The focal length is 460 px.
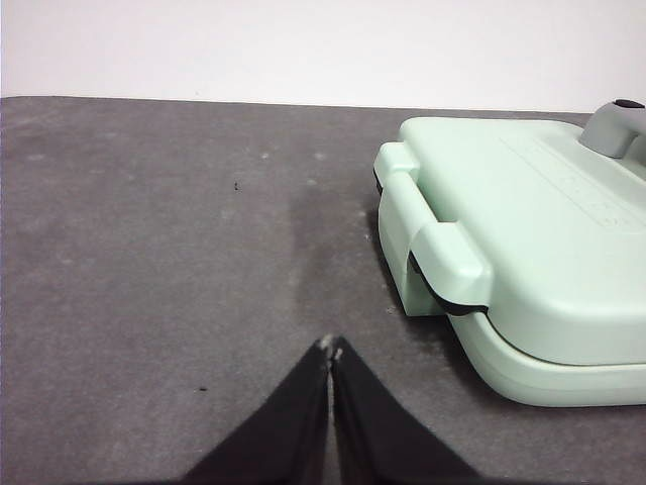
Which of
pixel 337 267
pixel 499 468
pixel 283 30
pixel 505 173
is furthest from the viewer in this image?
pixel 283 30

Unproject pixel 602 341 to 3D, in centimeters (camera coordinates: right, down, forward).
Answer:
(12.3, 4.4, 20.9)

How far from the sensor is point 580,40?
0.69 metres

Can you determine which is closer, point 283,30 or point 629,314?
point 629,314

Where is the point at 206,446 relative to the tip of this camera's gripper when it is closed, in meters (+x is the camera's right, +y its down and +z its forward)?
(-0.061, 0.069, 0.101)

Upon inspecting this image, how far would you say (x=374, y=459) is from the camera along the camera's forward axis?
70mm

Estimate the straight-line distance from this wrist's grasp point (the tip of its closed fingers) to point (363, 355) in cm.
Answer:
16.2

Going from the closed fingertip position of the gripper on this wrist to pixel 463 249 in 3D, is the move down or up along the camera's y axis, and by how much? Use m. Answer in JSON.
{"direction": "up", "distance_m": 0.026}

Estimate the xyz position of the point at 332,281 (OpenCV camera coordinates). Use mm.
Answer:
(1, 28, 338)

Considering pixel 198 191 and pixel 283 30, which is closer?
pixel 198 191

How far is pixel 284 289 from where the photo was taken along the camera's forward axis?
0.33 m

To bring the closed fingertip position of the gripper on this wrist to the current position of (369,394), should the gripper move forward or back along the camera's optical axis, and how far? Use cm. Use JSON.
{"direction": "back", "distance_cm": 3.4}

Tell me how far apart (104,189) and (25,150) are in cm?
13.9

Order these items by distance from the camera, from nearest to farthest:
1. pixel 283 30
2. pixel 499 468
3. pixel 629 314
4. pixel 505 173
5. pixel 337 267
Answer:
pixel 629 314 < pixel 499 468 < pixel 505 173 < pixel 337 267 < pixel 283 30

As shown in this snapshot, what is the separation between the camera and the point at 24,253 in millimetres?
341

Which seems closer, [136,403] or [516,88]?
[136,403]

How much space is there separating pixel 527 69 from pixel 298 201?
1.579ft

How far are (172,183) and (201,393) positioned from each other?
258 millimetres

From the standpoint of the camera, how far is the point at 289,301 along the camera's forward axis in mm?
315

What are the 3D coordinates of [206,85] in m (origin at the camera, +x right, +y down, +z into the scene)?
(-0.177, -0.224, 0.655)

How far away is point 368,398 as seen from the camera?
0.09m

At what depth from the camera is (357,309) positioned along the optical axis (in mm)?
314

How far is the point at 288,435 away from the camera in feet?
0.25

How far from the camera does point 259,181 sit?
46.6 cm

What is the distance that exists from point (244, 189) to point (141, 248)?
125 mm

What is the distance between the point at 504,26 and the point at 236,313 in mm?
597

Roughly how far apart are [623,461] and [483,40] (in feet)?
1.98
